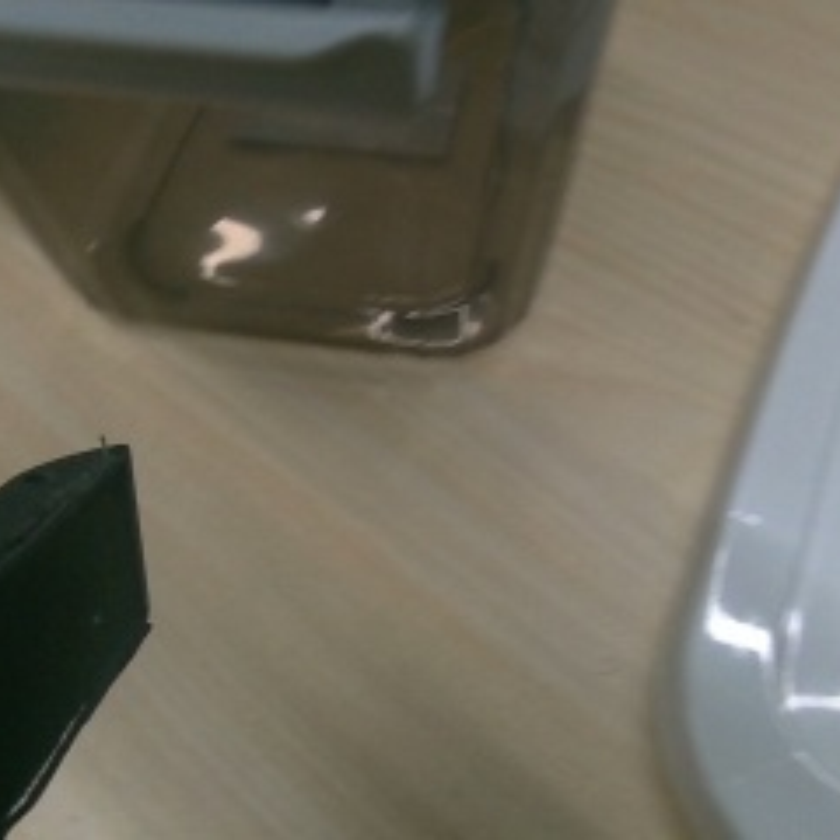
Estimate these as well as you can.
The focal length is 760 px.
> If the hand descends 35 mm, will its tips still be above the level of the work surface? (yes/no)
Yes
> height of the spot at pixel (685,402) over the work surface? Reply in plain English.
Its height is 0 mm.
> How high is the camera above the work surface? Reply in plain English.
The camera is at 159 mm.
